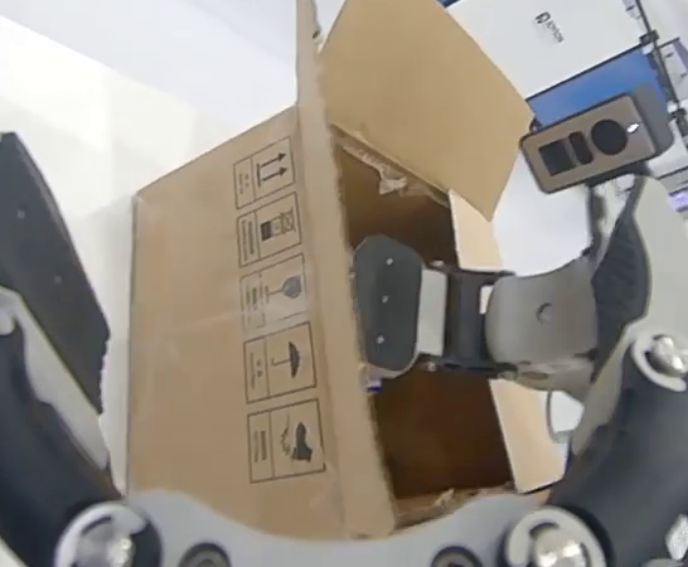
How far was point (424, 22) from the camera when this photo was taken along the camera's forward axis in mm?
399

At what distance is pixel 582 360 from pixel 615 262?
5.83 inches

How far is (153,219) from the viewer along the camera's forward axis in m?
0.43

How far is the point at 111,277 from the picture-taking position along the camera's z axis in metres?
0.42

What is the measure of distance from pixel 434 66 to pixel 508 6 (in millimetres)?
3209

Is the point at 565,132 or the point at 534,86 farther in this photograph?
the point at 534,86

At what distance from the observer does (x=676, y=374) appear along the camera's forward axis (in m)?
0.09

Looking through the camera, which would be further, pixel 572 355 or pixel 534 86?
pixel 534 86

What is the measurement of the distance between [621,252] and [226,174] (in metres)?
0.32

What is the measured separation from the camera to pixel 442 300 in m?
0.28

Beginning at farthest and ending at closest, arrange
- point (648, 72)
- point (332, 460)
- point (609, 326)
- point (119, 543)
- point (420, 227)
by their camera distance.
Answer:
1. point (648, 72)
2. point (420, 227)
3. point (332, 460)
4. point (609, 326)
5. point (119, 543)

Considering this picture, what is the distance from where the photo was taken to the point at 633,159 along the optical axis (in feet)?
0.91

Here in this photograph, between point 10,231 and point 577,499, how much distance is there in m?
0.09

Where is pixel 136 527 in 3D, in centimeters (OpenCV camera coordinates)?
(-2.1, 2.5, 6.7)

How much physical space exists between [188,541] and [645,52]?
174.42 inches

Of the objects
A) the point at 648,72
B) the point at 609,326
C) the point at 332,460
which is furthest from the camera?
the point at 648,72

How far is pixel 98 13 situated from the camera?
1.33 m

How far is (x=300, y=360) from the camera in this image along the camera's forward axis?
326 mm

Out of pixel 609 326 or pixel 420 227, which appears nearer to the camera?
pixel 609 326

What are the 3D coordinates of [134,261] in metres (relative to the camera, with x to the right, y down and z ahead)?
(-0.149, -0.015, 0.430)

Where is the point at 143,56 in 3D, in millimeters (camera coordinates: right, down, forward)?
(-504, -562, 1418)

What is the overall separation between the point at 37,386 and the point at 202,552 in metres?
0.03

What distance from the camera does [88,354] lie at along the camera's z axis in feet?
0.35
